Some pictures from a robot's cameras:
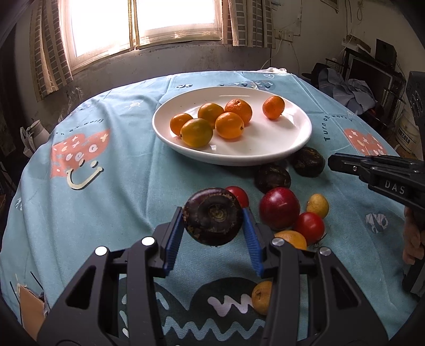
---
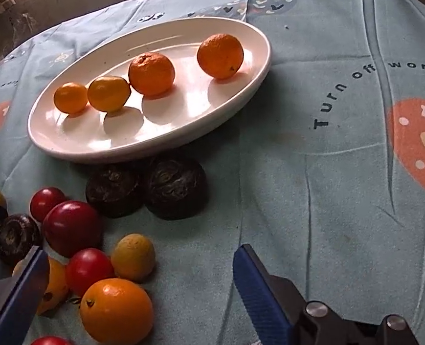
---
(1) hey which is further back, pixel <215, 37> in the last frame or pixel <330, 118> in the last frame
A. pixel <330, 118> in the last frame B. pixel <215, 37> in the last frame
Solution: B.
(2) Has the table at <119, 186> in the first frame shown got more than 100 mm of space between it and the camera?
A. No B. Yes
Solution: B.
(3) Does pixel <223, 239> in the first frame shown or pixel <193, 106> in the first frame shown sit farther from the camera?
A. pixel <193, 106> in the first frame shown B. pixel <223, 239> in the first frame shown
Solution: A.
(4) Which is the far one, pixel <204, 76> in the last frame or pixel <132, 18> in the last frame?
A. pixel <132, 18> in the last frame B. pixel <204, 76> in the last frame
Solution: A.
